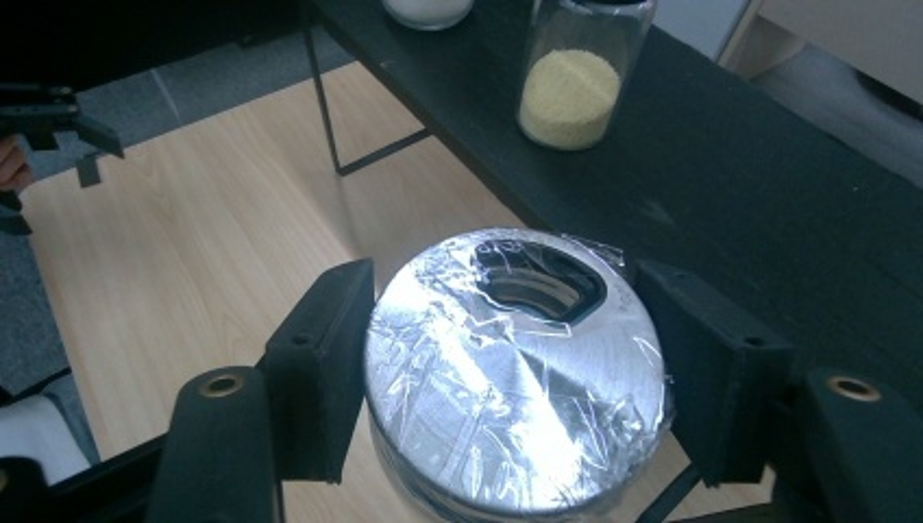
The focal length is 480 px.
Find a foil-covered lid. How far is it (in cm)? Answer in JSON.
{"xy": [517, 386], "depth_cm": 8.0}
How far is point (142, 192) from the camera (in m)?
0.60
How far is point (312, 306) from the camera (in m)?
0.08
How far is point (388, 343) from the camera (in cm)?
8.5
